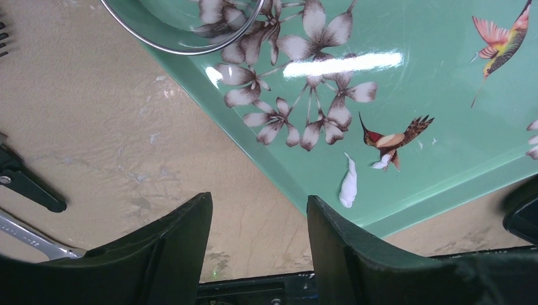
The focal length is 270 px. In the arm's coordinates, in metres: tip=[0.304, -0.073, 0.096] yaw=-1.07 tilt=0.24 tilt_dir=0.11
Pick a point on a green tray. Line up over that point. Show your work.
Green tray: at (413, 40)
Where the gripper would land: (253, 124)
Error right in the image ≈ 0.112 m
Error up in the image ≈ 0.062 m
Image right, in the arm's axes = (cos(yaw), sin(yaw)) = (cos(-1.07), sin(-1.07)) = (0.480, -0.877)
Image up, in the arm's axes = (-sin(yaw), cos(yaw)) = (0.877, 0.480)
Move = error right × image right + error up × image up = 0.112 × (0.480, -0.877) + 0.062 × (0.877, 0.480) = (0.108, -0.068) m
Target = tip + move = (0.304, -0.073) + (0.108, -0.068) = (0.412, -0.141) m
Distance to move = √(0.108² + (-0.068)²) = 0.128 m
Lined up before the move (within 0.02 m)? 0.128 ≥ 0.02, so no
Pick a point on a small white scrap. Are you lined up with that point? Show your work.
Small white scrap: at (348, 190)
Where the gripper would land: (253, 124)
Error right in the image ≈ 0.089 m
Error up in the image ≈ -0.076 m
Image right, in the arm's axes = (cos(yaw), sin(yaw)) = (cos(-1.07), sin(-1.07)) = (0.480, -0.877)
Image up, in the arm's axes = (-sin(yaw), cos(yaw)) = (0.877, 0.480)
Move = error right × image right + error up × image up = 0.089 × (0.480, -0.877) + (-0.076) × (0.877, 0.480) = (-0.024, -0.115) m
Target = tip + move = (0.304, -0.073) + (-0.024, -0.115) = (0.280, -0.188) m
Distance to move = √((-0.024)² + (-0.115)²) = 0.117 m
Lined up (within 0.02 m)? 0.117 ≥ 0.02, so no
